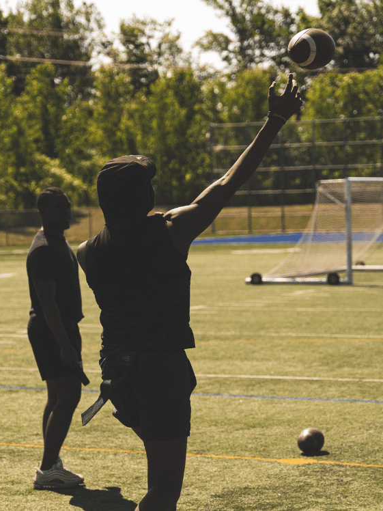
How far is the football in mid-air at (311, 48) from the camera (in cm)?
448.0
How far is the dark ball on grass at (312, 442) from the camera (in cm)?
658.2
